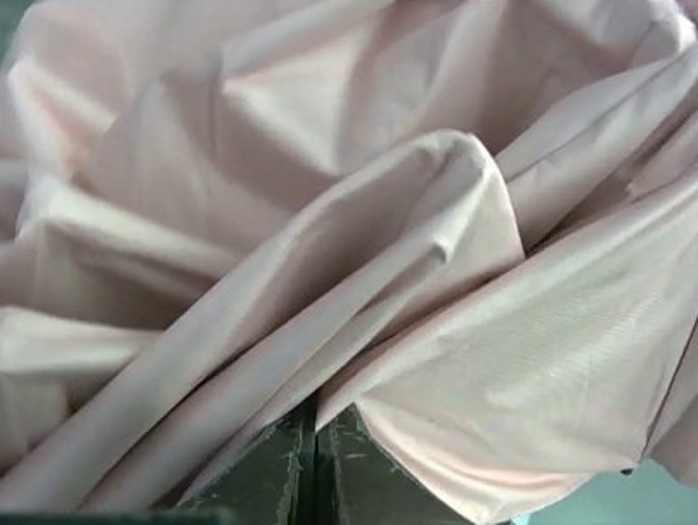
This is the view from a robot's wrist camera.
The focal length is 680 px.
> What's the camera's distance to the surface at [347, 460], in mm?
95 mm
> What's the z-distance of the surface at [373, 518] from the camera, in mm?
75 mm
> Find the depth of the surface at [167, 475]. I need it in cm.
11 cm
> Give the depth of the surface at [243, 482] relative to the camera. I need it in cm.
9 cm
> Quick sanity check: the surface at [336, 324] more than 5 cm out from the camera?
yep
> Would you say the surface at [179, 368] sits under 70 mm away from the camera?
nope
